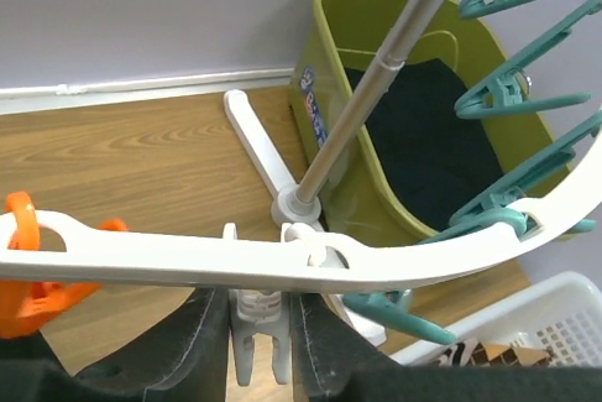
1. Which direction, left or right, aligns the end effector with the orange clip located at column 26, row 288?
Left.
